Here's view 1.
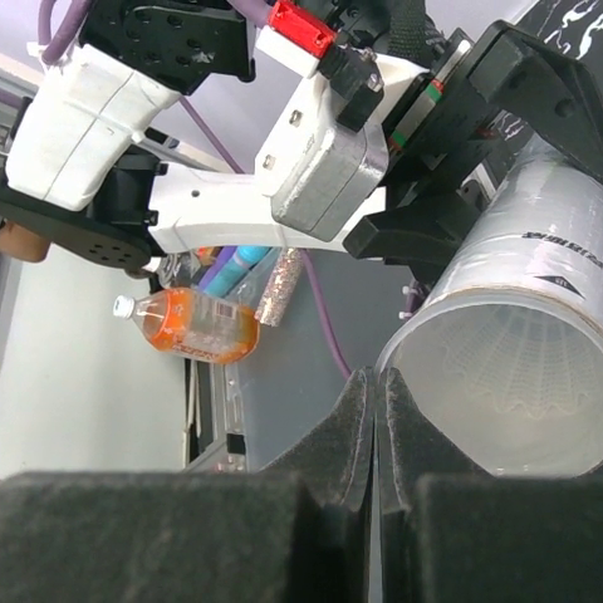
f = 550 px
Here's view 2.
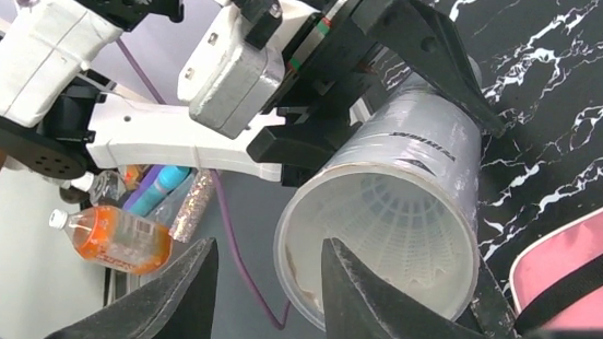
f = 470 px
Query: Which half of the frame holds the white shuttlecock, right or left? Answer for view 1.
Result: right
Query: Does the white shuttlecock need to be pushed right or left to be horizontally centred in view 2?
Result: left
